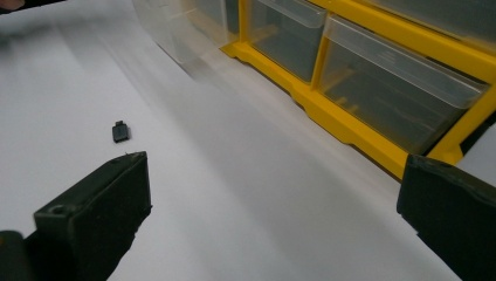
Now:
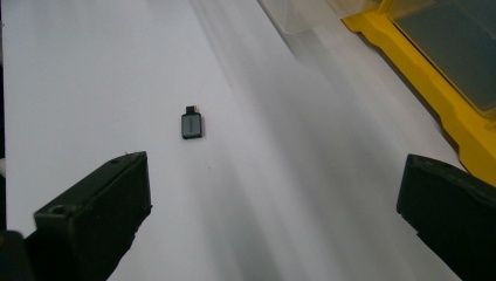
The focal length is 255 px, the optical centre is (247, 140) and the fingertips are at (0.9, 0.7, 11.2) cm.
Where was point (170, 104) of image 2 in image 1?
[102, 121]
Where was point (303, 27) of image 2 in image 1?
[193, 56]
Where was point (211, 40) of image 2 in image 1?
[130, 79]
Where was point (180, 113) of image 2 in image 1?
[111, 126]
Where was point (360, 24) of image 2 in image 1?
[233, 50]
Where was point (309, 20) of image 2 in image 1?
[196, 51]
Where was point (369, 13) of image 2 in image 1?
[235, 43]
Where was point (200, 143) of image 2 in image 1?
[128, 144]
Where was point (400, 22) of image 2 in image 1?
[256, 45]
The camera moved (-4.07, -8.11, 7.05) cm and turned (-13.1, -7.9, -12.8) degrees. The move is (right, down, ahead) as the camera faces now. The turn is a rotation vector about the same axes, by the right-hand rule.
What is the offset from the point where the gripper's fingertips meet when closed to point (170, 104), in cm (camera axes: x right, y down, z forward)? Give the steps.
Match in image 1: (102, 121)
Lens distortion: small
With the camera's turn undone = (102, 121) rotated by (13.1, 7.9, 12.8) degrees = (153, 36)
Shift in y = 36 − 104 = -68 px
Pixels from centre = 36 − 140 = -104 px
Depth = (focal length × move down − pixels from centre × move ahead) ÷ shift = (255 × (-8.11) − (-104) × 7.05) ÷ (-68) = (-2068.05 − (-733.2)) ÷ (-68) = -1334.85 ÷ (-68) = 19.6 cm
Right of the camera = (x − centre x) × depth ÷ focal length = (170 − 247) × 19.6 ÷ 255 = -5.9 cm
Down from the camera = (y − centre y) × depth ÷ focal length = (104 − 140) × 19.6 ÷ 255 = -2.8 cm
Offset = (right, down, depth) − fingertips = (-5.9, -2.8, 19.6) − (0.9, 0.7, 11.2) = (-6.8, -3.5, 8.4) cm
Would closing now pinch that exact spot? no
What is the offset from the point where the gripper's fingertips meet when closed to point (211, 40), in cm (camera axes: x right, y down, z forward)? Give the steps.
Match in image 1: (130, 79)
Lens distortion: small
With the camera's turn undone = (130, 79) rotated by (13.1, 7.9, 12.8) degrees = (185, -5)
Shift in y = -5 − 40 = -45 px
Pixels from centre = -5 − 140 = -145 px
Depth = (focal length × move down − pixels from centre × move ahead) ÷ shift = (255 × (-8.11) − (-145) × 7.05) ÷ (-45) = (-2068.05 − (-1022.25)) ÷ (-45) = -1045.8 ÷ (-45) = 23.2 cm
Right of the camera = (x − centre x) × depth ÷ focal length = (211 − 247) × 23.2 ÷ 255 = -3.3 cm
Down from the camera = (y − centre y) × depth ÷ focal length = (40 − 140) × 23.2 ÷ 255 = -9.1 cm
Offset = (right, down, depth) − fingertips = (-3.3, -9.1, 23.2) − (0.9, 0.7, 11.2) = (-4.2, -9.8, 12.0) cm
Would closing now pinch that exact spot? no
